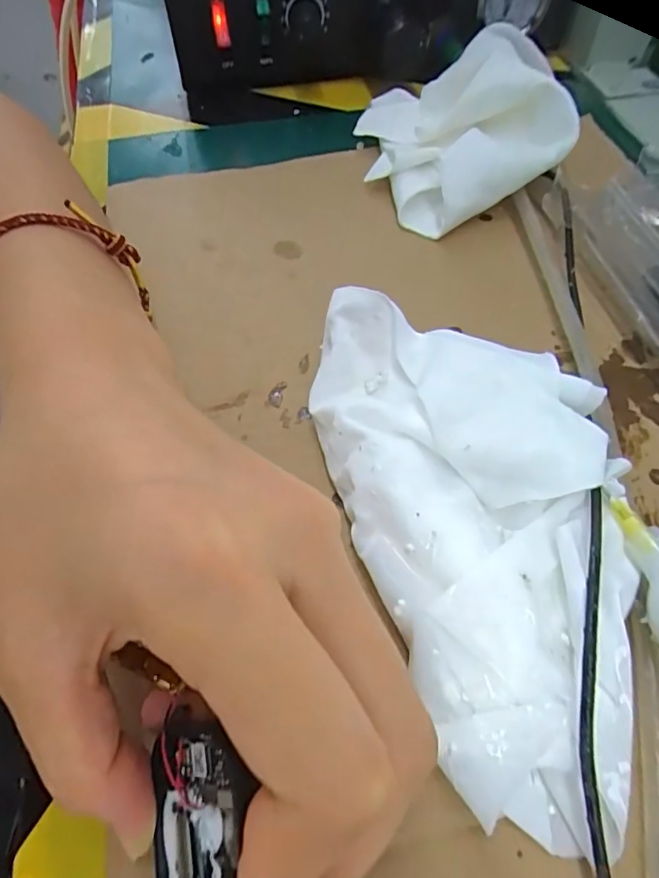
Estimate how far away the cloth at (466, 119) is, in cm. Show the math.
Edges: (364, 180), (548, 62)
Real span ≈ 10.6 cm
Span in the image = √((548 - 364)² + (180 - 62)²) = 219 px
Focal length ≈ 520 px
Distance from the camera = focal length · real span / span in the image = 520 · 10.6 / 219 = 25.2 cm
